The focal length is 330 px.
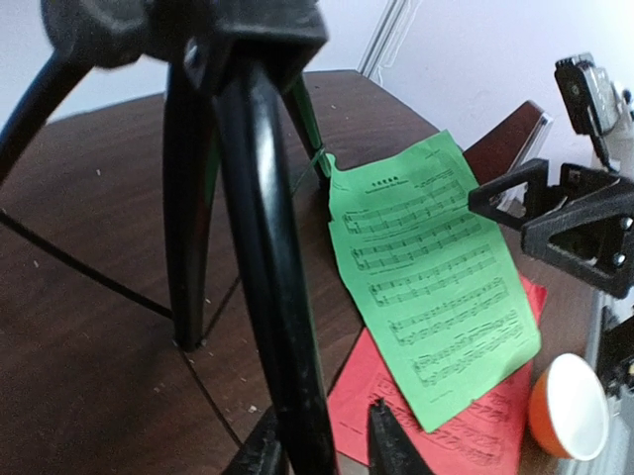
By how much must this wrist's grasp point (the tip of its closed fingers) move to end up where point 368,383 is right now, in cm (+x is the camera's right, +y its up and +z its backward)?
(3.3, -5.9, -16.1)

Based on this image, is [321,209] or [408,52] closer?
[321,209]

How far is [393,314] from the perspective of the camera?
306mm

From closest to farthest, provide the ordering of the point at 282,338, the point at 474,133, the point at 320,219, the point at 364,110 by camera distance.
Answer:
the point at 282,338
the point at 320,219
the point at 364,110
the point at 474,133

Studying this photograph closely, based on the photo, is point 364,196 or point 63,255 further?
point 364,196

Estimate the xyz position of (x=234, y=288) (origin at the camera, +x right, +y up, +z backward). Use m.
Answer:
(-0.077, -0.035, -0.271)

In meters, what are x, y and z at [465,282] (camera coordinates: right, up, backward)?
(0.153, -0.039, -0.345)

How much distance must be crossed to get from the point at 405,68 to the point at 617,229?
2.255 feet

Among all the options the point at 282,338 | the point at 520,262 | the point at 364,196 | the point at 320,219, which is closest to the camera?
the point at 282,338

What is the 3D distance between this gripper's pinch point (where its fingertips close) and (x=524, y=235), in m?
0.129

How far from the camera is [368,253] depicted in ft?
1.126

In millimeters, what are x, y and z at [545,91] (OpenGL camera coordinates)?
(427, 303, -504)

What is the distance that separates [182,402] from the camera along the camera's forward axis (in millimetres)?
200

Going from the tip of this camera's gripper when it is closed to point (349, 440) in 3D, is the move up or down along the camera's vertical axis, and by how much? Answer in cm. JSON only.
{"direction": "down", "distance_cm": 9.3}

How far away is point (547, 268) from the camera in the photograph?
470 mm

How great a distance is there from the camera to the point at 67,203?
10.04 inches

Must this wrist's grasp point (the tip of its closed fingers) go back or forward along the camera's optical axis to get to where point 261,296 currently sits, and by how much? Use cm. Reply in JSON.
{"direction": "back", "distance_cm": 3.5}

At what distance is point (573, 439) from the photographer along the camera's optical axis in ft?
0.777

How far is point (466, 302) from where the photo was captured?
336mm

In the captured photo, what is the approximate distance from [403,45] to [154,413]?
81.0 cm

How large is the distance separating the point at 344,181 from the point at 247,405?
27.3 cm

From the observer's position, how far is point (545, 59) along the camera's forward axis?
1.559 ft

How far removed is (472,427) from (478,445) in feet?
0.065

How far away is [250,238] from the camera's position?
5.7 cm

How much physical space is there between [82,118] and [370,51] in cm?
63.3

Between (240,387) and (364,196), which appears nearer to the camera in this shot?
(240,387)

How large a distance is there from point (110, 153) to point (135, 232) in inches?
4.83
